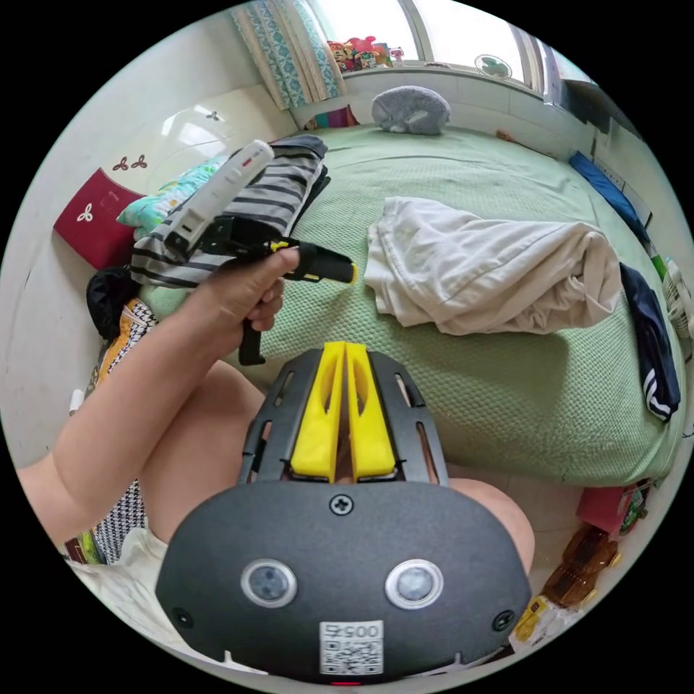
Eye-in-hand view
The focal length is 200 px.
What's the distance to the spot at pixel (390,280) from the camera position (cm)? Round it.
26

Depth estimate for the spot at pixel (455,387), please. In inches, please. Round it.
8

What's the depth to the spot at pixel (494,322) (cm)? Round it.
19

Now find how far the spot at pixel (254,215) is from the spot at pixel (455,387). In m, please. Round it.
0.40

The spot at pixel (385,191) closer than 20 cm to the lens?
No

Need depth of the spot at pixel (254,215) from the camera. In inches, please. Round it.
11

